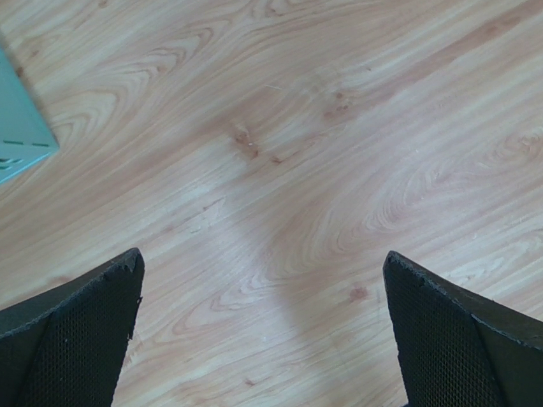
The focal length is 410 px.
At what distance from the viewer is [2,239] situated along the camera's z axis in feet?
1.23

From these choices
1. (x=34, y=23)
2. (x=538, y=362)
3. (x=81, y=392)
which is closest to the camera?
(x=538, y=362)

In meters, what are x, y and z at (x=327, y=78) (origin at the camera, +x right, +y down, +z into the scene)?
(0.049, -0.109, 0.360)

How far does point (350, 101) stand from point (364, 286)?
0.544 feet

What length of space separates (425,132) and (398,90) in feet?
0.14

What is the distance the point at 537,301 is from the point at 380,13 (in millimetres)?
293

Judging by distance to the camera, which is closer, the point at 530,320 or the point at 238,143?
the point at 530,320

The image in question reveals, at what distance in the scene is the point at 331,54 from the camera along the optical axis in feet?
1.18

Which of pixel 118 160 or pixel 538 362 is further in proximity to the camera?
pixel 118 160

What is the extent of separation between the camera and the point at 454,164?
365 millimetres

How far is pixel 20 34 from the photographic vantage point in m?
0.36

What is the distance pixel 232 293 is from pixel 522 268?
0.26 m

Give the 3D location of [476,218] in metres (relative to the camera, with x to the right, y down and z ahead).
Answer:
(0.182, 0.014, 0.369)

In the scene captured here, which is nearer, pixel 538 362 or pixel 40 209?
pixel 538 362

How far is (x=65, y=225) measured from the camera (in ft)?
1.23

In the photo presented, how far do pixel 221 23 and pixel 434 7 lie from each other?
0.18 meters

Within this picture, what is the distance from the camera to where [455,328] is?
0.302 ft

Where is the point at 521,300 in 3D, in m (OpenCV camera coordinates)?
(0.227, 0.088, 0.375)

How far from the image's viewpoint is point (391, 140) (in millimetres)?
364

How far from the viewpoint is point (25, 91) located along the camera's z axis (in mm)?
360

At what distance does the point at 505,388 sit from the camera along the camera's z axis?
0.07 meters

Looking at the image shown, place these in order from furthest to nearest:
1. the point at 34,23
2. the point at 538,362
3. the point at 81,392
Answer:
1. the point at 34,23
2. the point at 81,392
3. the point at 538,362
